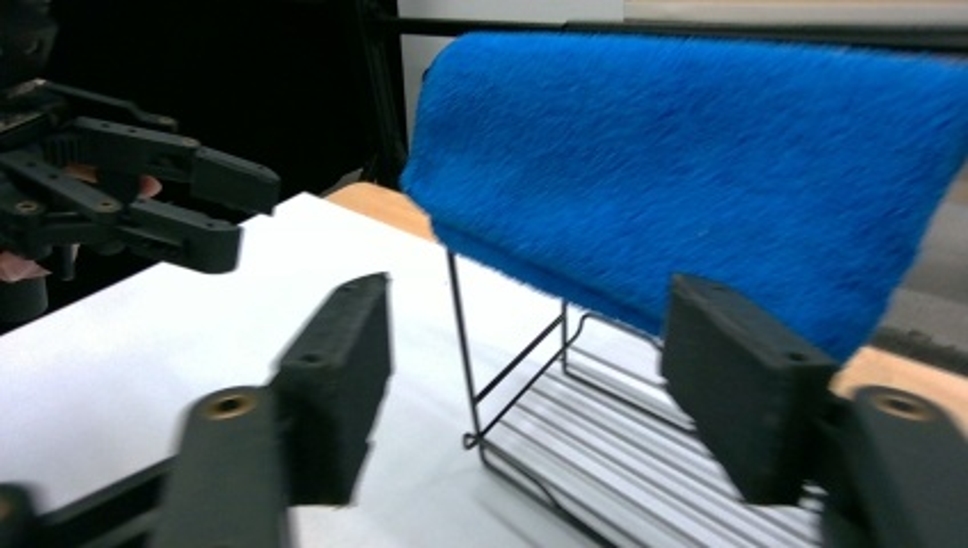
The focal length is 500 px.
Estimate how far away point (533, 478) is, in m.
0.33
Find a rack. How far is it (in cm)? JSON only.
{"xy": [594, 437], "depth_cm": 35.7}
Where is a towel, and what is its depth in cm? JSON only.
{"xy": [688, 160], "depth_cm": 13.8}
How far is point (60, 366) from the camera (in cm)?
47.1
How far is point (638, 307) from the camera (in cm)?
14.8
